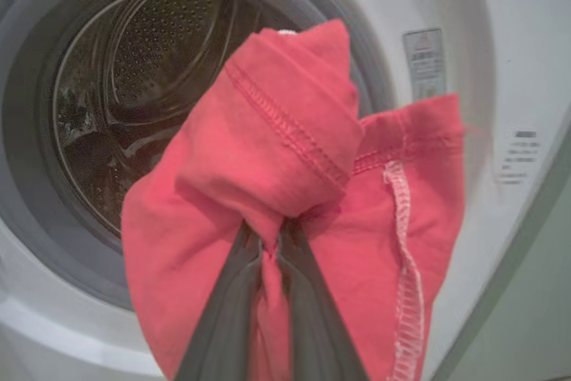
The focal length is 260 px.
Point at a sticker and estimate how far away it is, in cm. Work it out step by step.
Pixel: (426, 67)
Edges: (408, 67), (444, 61)
Size in pixels = √((444 − 408)² + (67 − 61)²) = 36 px
Actual size ≈ 2.5 cm
Depth = focal length × actual size / size in pixels = 260 × 2.5 / 36 = 18.1 cm
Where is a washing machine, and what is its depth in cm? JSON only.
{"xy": [22, 62], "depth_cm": 17.4}
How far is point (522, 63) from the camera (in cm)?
16.9
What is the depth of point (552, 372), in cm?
41.2
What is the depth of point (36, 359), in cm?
28.5
